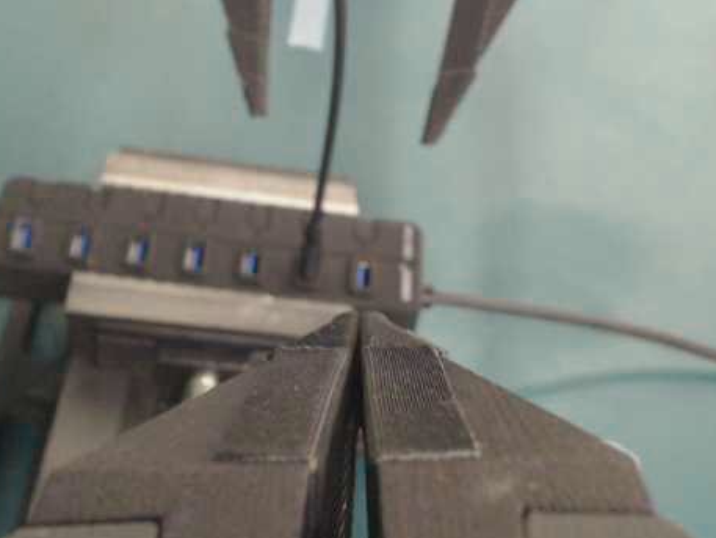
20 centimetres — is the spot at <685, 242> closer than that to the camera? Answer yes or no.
No.

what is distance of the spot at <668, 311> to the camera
About 45.3 centimetres.

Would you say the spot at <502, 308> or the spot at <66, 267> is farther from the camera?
The spot at <502, 308>.

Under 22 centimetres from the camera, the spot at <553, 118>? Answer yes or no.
No.

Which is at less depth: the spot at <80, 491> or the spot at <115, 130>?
The spot at <80, 491>.

